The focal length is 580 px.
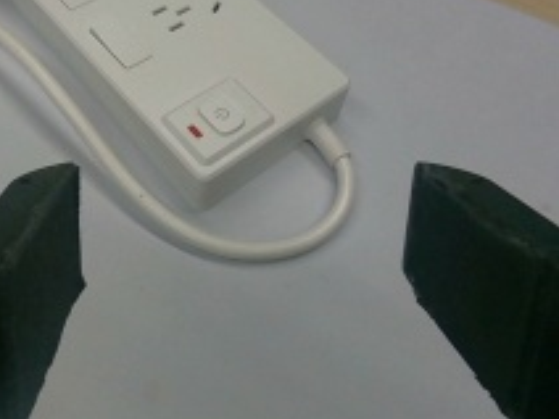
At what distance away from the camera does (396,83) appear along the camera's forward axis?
291 mm

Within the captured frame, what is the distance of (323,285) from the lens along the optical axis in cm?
23.0

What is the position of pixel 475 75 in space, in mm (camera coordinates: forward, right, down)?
(303, 98, -69)

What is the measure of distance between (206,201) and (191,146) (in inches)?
0.95

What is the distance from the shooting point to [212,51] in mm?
245

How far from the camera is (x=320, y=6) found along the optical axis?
1.010 ft

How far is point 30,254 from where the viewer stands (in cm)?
7.2

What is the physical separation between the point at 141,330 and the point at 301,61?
0.432 feet

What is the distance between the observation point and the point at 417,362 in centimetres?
22.3

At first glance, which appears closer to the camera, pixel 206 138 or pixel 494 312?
pixel 494 312

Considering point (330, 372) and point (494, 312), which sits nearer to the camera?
point (494, 312)

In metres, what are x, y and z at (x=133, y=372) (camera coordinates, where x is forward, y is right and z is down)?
(0.199, -0.051, 0.057)

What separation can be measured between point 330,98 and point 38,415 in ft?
0.543

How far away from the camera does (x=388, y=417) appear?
8.32 inches

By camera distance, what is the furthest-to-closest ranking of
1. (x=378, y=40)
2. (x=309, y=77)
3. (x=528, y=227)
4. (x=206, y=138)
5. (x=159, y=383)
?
(x=378, y=40) > (x=309, y=77) > (x=206, y=138) > (x=159, y=383) > (x=528, y=227)

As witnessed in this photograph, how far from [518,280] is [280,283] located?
15.4cm

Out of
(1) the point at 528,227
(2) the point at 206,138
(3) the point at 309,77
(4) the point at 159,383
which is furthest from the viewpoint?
(3) the point at 309,77

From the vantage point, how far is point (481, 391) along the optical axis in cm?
22.3

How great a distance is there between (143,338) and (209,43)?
128mm

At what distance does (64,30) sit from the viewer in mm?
237

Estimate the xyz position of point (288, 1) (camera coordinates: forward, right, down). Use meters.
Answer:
(0.306, 0.005, -0.112)

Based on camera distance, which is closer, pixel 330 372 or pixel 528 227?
pixel 528 227

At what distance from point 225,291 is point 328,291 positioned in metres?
0.040
